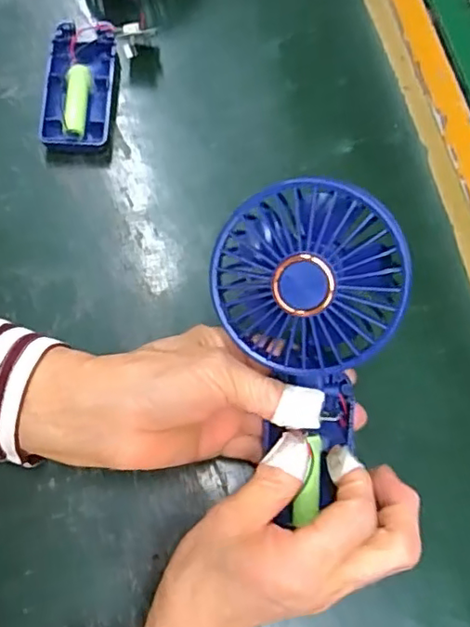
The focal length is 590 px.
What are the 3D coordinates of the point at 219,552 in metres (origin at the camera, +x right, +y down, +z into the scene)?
(-0.007, 0.107, 0.251)

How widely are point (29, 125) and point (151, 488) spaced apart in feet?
0.839

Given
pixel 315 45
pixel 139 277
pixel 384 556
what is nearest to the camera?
pixel 384 556

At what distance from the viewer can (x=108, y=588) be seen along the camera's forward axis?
31.6cm

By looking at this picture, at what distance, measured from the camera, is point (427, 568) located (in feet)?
1.075

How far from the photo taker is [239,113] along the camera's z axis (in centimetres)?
41.8

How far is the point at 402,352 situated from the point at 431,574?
0.131 meters

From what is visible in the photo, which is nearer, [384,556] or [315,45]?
[384,556]

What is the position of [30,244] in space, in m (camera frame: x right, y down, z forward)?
(-0.135, -0.043, 0.380)

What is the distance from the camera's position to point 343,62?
430 mm

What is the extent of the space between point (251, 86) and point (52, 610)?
361 millimetres

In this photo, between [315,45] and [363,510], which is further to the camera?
[315,45]

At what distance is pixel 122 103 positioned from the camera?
420 millimetres

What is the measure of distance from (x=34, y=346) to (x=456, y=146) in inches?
12.15

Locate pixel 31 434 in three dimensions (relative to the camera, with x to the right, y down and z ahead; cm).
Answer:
(-9.8, 5.8, 26.9)

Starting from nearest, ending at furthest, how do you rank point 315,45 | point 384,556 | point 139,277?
point 384,556 < point 139,277 < point 315,45

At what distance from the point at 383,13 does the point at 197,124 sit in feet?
0.519

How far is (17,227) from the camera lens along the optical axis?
384mm

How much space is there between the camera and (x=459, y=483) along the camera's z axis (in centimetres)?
34.7

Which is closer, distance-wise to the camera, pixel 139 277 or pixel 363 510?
pixel 363 510

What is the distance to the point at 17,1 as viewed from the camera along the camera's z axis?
44.0 cm

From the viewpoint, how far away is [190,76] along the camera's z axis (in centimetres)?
43.4
